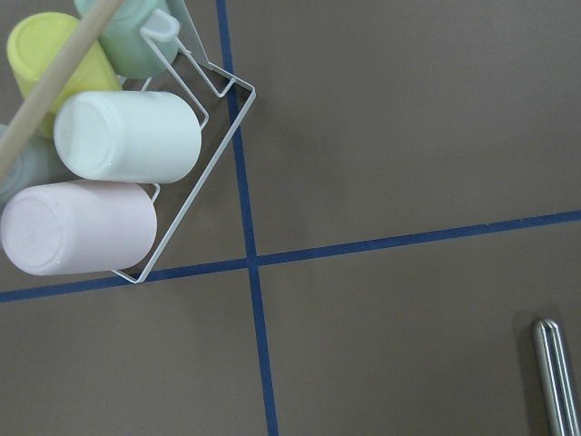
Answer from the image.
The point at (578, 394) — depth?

Approx. 39.6 centimeters

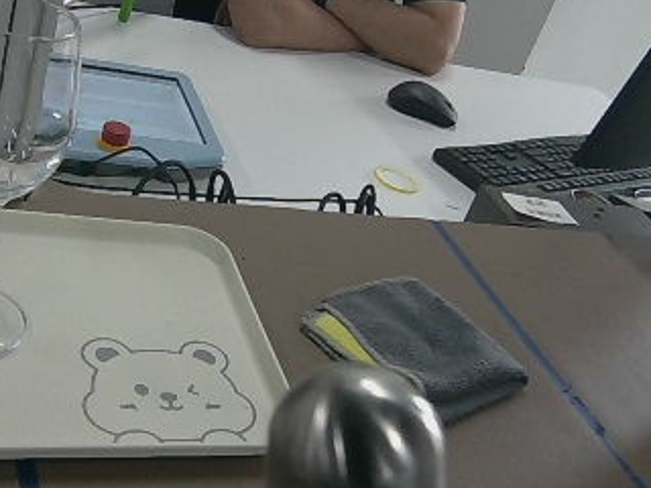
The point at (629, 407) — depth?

Approx. 71.1 centimeters

